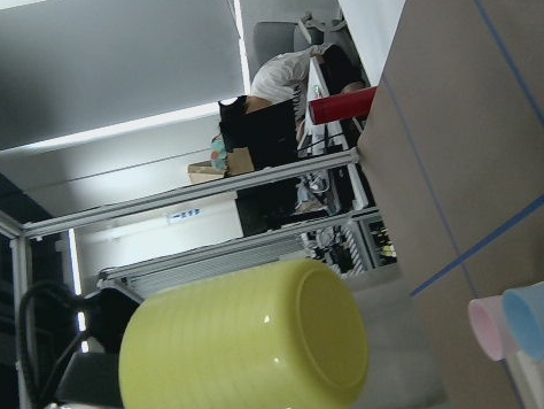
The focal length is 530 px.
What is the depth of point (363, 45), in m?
1.505
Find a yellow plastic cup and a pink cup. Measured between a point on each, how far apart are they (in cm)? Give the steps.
Yellow plastic cup: pixel (269, 336), depth ≈ 21.9 cm
Pink cup: pixel (495, 340), depth ≈ 64.5 cm
Offset in the image plane ≈ 32.3 cm
Depth offset = 64.5 - 21.9 = 42.6 cm
Straight-line distance = √(offset in the image plane² + depth offset²) = √(32.3² + 42.6²) = 53.5 cm
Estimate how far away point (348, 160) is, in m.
1.419
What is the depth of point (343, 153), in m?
1.424
